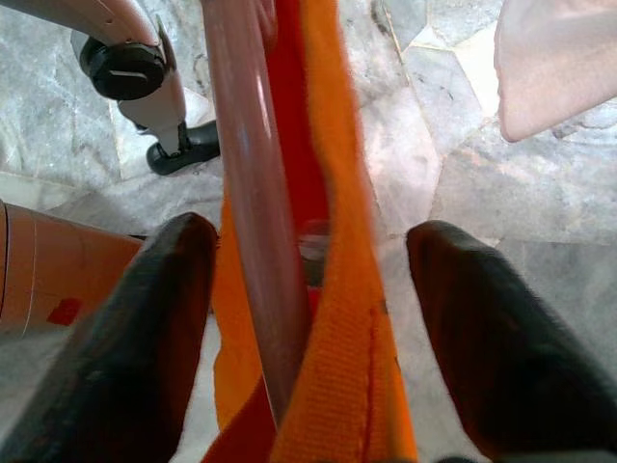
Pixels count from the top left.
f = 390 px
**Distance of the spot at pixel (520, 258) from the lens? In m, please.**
Roughly 0.752 metres.

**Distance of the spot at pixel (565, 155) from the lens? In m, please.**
Roughly 0.789 metres.

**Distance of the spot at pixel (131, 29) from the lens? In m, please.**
Roughly 0.385 metres.

